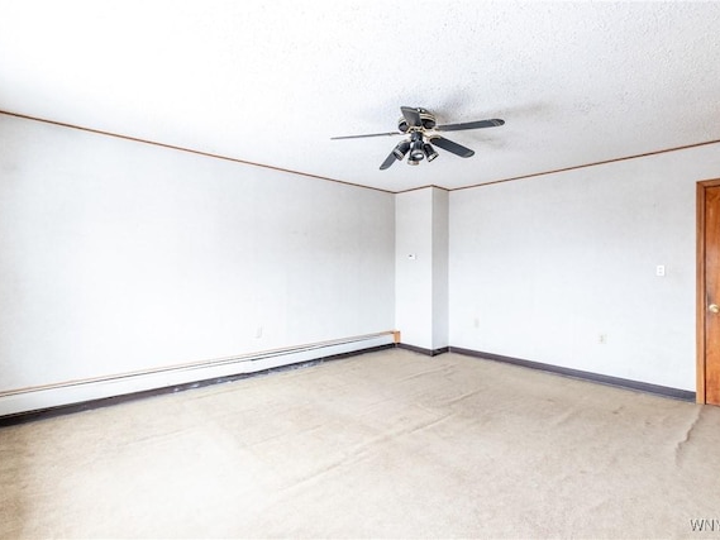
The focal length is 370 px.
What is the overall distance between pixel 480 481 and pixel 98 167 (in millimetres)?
3953

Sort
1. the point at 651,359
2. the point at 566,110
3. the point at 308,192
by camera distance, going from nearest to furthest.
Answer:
the point at 566,110 < the point at 651,359 < the point at 308,192

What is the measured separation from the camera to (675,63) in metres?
2.18

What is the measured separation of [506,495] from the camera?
2.11m

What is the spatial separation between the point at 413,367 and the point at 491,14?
3.89m

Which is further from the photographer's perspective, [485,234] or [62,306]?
[485,234]

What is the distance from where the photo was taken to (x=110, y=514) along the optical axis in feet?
6.38

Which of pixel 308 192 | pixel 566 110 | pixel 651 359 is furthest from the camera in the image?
pixel 308 192

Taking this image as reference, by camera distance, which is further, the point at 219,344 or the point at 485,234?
the point at 485,234

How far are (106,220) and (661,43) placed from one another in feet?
13.9

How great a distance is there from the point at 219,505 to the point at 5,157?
10.3 feet

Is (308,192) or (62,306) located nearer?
(62,306)

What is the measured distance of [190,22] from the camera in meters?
1.86

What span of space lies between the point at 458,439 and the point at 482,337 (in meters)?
2.71

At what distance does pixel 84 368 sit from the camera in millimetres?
3257

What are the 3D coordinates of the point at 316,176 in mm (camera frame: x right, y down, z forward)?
(-571, -1242, 4890)

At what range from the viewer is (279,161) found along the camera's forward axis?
13.8ft

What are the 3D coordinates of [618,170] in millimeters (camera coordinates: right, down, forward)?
(2848, -1103, 4075)

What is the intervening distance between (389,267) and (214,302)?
2774mm

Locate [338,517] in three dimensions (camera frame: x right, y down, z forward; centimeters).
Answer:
(-11, 129, 192)

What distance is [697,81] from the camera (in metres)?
2.38

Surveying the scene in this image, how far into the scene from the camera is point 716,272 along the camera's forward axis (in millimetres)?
3528

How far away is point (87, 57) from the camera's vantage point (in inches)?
84.6
